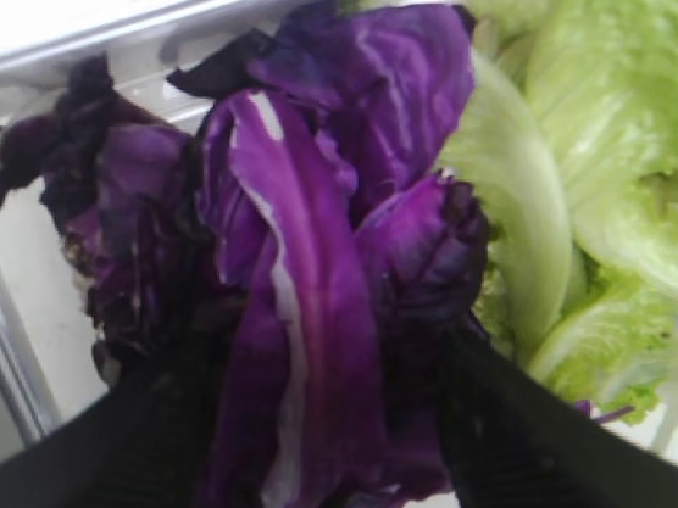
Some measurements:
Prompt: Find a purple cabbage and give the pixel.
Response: (320, 215)

